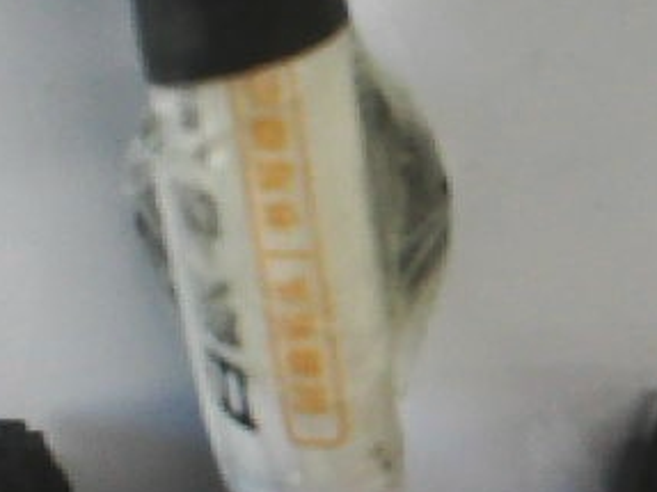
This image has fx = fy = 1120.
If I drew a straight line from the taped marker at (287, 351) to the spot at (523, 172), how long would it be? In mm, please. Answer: Roughly 35 mm.
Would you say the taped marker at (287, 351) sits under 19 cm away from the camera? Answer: Yep.
